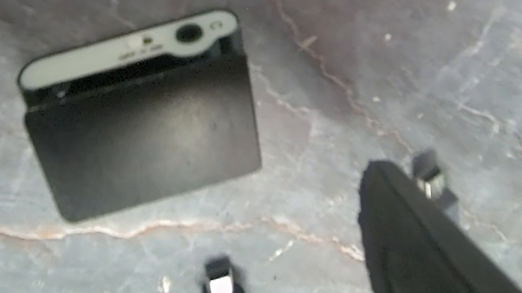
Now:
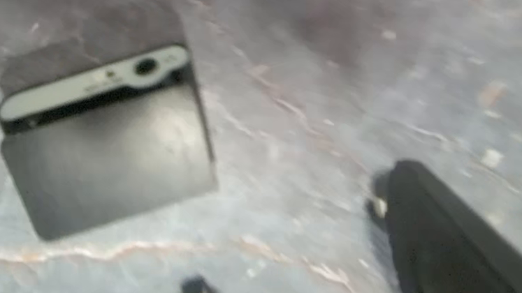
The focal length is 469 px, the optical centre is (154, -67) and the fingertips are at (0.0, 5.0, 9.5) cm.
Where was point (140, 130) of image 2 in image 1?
[182, 105]
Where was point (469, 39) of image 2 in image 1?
out of view
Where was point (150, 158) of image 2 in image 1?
[191, 136]
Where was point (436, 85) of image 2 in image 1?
[493, 62]
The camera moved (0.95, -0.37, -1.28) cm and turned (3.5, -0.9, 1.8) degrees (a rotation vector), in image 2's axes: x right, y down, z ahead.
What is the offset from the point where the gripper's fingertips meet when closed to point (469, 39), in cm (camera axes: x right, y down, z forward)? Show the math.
In image 1: out of view, so can't triangulate
Depth ≈ 11.2 cm
Right of the camera = (x - centre x) × depth / focal length = (469 - 154) × 11.2 / 469 = 7.5 cm
Down from the camera = (y - centre y) × depth / focal length = (39 - (-67)) × 11.2 / 469 = 2.5 cm
Offset = (right, down, depth) - fingertips = (7.5, 2.5, 11.2) - (0.0, 5.0, 9.5) = (7.5, -2.5, 1.7) cm
Between the fingers? no
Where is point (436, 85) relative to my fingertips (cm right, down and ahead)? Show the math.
In image 1: (493, 62)
Lens distortion: small
Without the rotation = (493, 62) rotated by (-3.5, 0.9, -1.8) degrees = (515, 84)
Disparity in x = 515 - 436 = 79 px
Pixels from centre = 515 - 154 = 361 px
Depth = (focal length × move right - pixels from centre × move ahead) / disparity = (469 × 0.95 - 361 × (-1.28)) / 79 = (445.55 - (-462.08)) / 79 = 907.63 / 79 = 11.5 cm
Right of the camera ≈ 6.9 cm
Down from the camera ≈ 3.5 cm
Offset = (right, down, depth) - fingertips = (6.9, 3.5, 11.5) - (0.0, 5.0, 9.5) = (6.9, -1.5, 2.0) cm
Between the fingers? no
